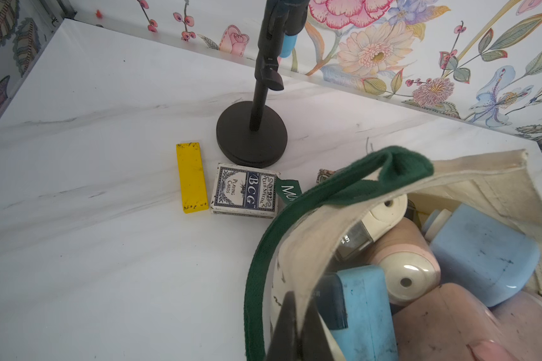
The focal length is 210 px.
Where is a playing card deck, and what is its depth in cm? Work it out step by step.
Position in the image: (244, 191)
Edge pixels: (242, 215), (249, 167)
Size in pixels = sqrt((249 - 242)^2 + (215 - 167)^2) = 49 px
Actual size ≈ 6.4 cm
Distance from the camera = focal length * actual size / size in pixels = 210 * 6.4 / 49 = 27.4 cm
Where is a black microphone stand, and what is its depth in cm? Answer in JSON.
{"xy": [251, 133], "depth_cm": 32.7}
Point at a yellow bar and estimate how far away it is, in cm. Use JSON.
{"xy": [192, 178], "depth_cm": 28.6}
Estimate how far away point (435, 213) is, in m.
0.187
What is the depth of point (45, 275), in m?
0.219
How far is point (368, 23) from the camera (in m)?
0.360
